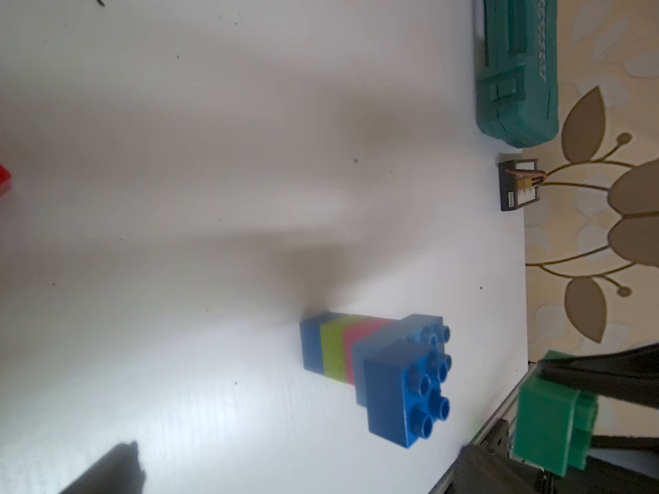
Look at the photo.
> How big is the gap between the gripper tips and the green lego brick? [cm] Number only.
12.1
